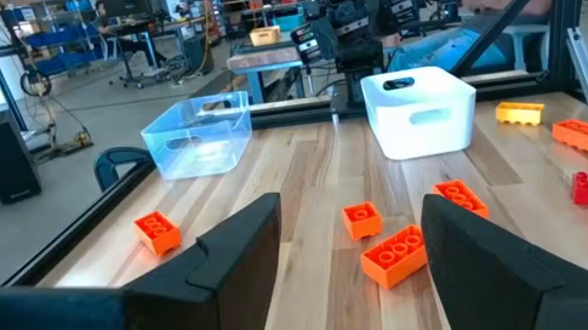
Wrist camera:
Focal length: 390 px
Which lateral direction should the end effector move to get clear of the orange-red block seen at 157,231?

Right

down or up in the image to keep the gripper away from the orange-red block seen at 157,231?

Up

